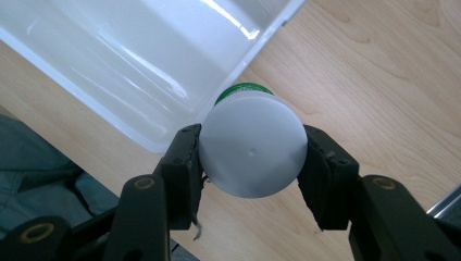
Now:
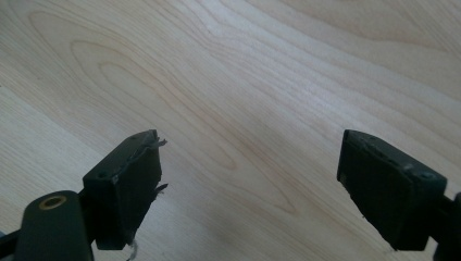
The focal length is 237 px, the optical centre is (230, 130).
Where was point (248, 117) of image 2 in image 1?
[286, 188]
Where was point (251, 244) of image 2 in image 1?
[280, 243]
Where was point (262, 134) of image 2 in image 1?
[292, 195]
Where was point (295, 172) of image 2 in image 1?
[305, 213]
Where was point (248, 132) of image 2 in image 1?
[285, 194]
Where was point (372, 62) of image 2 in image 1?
hidden
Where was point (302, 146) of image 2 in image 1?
hidden
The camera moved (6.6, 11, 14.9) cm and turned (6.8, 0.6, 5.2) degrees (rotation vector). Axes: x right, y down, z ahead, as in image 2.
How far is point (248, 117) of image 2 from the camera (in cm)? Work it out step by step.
Same point in image 1: (286, 188)
Lens distortion: small
With the camera's turn undone = (286, 188) rotated by (-6.8, -0.6, -5.2) degrees = (292, 213)
Shift in y = 213 - 117 = 96 px
Pixels from centre = 213 - 130 = 83 px
Depth = (focal length * move down - pixels from centre * move ahead) / shift = (237 * 11 - 83 * 14.9) / 96 = (2607 - 1236.7) / 96 = 1370.3 / 96 = 14.3 cm
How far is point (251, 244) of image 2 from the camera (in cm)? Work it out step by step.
Same point in image 1: (280, 243)
Lens distortion: small
With the camera's turn undone = (280, 243) rotated by (-6.8, -0.6, -5.2) degrees = (293, 274)
Shift in x = 293 - 251 = 42 px
Pixels from centre = 293 - 230 = 63 px
Depth = (focal length * move right - pixels from centre * move ahead) / shift = (237 * 6.6 - 63 * 14.9) / 42 = (1564.2 - 938.7) / 42 = 625.5 / 42 = 14.9 cm
